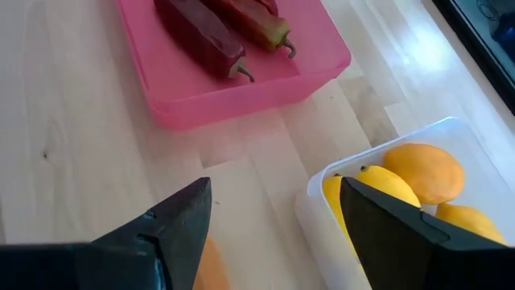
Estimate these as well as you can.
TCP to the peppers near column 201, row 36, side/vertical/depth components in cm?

6.3 left, 6.5 up and 17.5 forward

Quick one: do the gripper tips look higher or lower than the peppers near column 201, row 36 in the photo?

lower

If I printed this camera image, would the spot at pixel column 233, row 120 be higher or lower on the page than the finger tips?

higher

